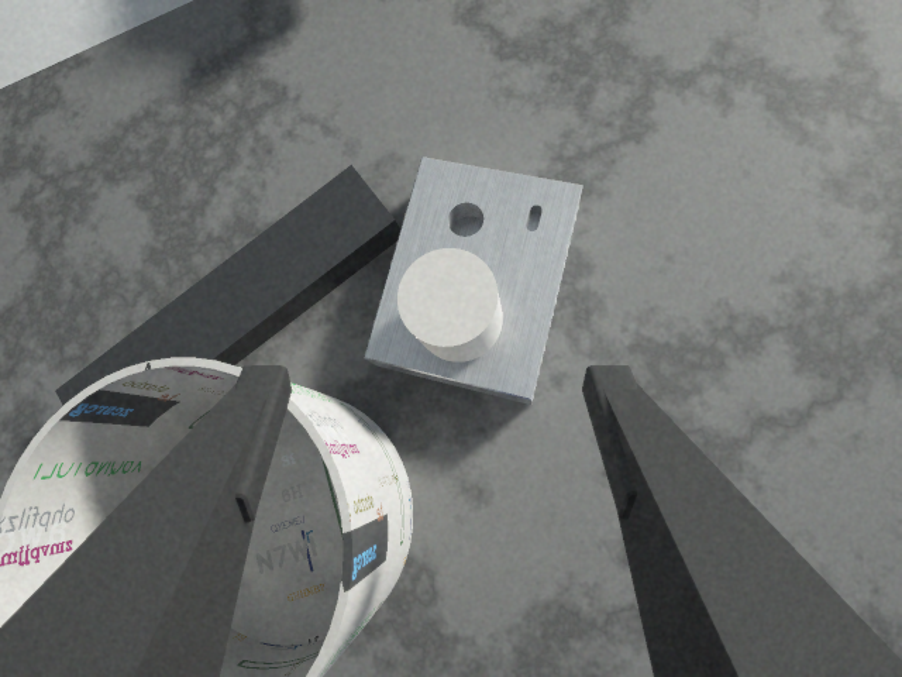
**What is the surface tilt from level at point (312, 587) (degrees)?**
0

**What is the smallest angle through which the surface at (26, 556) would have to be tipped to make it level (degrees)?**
90

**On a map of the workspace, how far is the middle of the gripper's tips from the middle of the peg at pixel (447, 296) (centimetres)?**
3

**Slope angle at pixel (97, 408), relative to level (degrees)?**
90

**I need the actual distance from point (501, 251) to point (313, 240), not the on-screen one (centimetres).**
7

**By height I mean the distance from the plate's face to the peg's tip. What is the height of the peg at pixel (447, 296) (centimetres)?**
3

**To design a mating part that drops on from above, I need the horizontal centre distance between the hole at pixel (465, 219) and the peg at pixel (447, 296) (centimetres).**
4

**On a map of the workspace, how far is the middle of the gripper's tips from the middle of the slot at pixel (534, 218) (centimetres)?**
7

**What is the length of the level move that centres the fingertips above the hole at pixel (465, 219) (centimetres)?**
7

